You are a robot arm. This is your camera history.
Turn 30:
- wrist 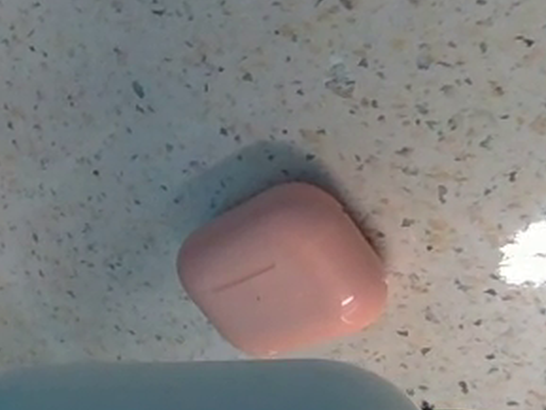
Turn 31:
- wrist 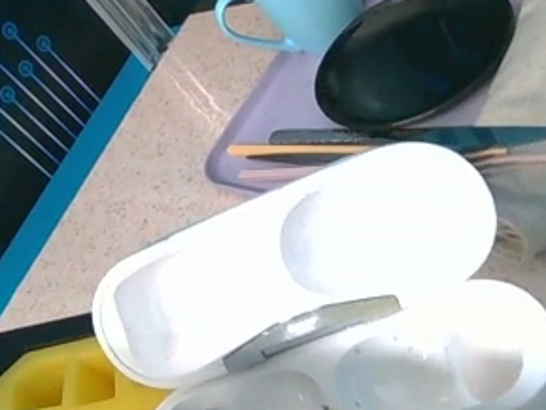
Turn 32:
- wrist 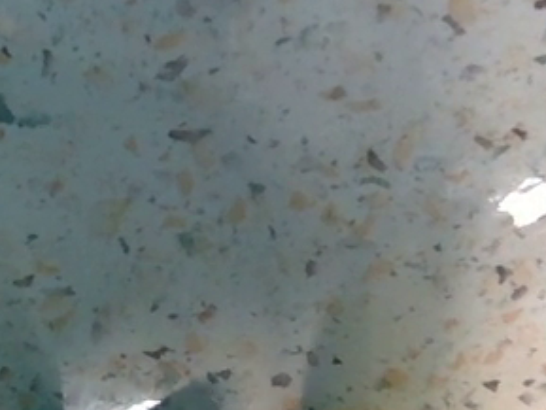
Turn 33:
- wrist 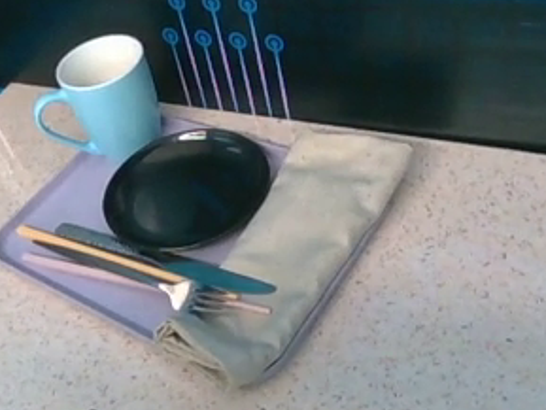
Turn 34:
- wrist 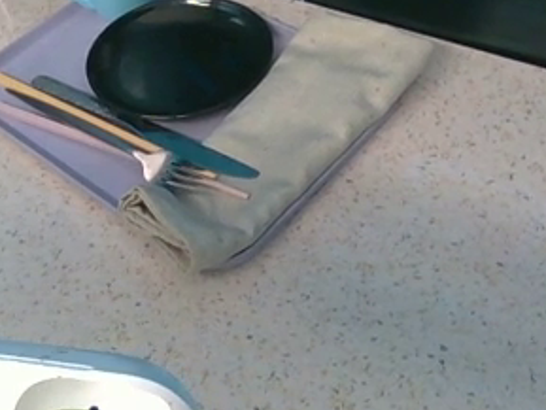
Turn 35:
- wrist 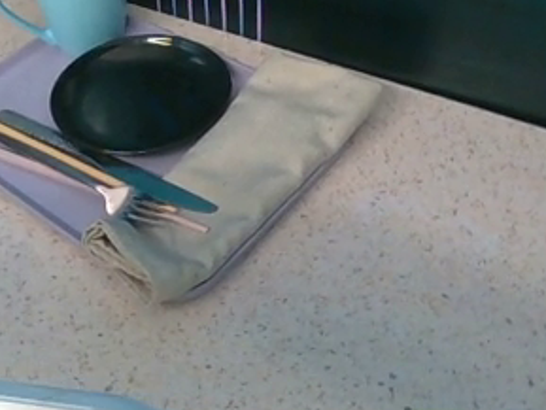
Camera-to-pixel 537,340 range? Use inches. 18.8
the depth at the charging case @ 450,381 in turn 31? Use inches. 4.0
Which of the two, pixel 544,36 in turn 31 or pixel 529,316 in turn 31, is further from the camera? pixel 544,36 in turn 31
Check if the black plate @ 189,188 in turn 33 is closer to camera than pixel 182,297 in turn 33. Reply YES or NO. NO
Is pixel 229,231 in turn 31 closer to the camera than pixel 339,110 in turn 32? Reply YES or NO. NO
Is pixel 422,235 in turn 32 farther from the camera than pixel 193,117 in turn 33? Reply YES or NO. NO
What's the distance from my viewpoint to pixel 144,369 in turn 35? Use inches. 18.0
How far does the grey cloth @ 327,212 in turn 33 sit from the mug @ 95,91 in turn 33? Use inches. 9.0
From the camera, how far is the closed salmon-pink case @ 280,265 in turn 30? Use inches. 7.7
